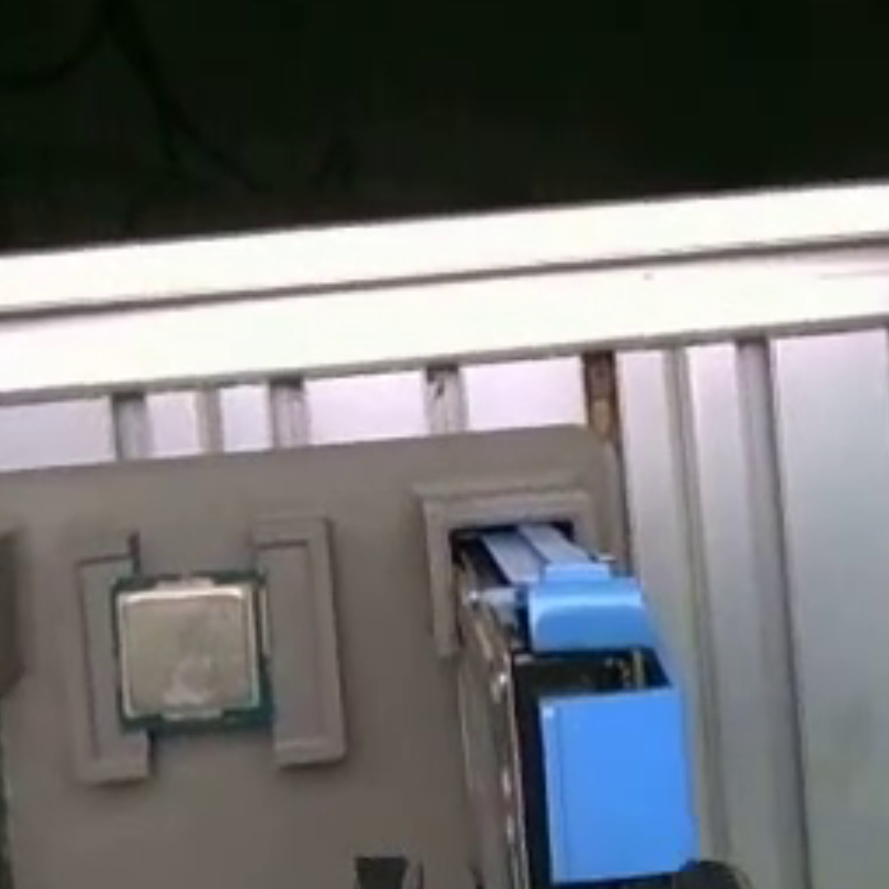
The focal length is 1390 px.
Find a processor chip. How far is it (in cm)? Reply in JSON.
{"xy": [190, 663], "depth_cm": 33.0}
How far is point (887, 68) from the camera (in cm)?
119.1
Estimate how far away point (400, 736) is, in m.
0.343
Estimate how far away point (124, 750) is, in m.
0.331
